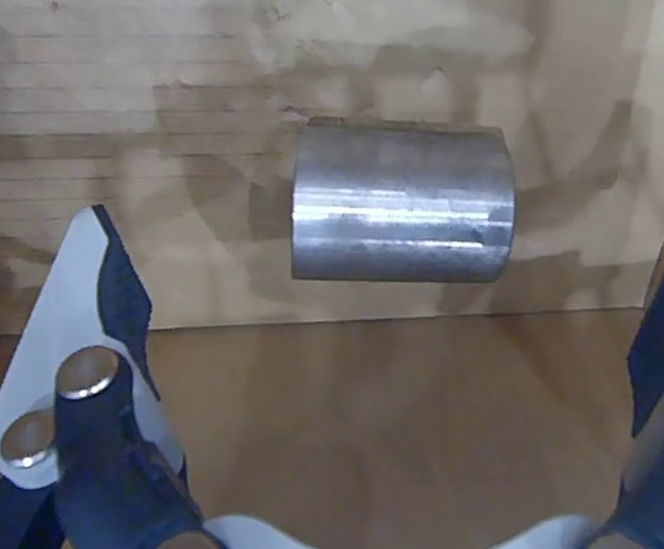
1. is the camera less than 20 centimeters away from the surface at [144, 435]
Yes
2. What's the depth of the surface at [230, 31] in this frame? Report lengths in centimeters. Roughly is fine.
14 centimeters
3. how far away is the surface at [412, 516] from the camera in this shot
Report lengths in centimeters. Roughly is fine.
17 centimeters
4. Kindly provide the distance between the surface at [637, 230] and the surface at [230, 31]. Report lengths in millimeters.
142 millimeters
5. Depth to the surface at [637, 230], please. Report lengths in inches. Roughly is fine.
7 inches
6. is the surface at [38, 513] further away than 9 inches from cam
No
